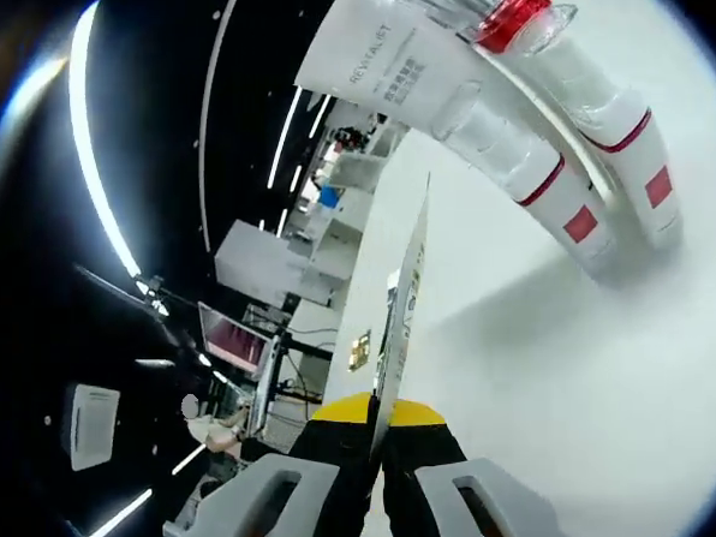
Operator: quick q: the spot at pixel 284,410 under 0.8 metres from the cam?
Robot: No.
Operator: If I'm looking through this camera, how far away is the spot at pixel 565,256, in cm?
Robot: 13
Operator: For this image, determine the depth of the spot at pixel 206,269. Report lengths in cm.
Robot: 415
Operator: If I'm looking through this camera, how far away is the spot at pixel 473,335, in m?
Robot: 0.19
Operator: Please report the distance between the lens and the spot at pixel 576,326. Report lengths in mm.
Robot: 103
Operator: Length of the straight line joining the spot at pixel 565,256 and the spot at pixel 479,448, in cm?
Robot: 14
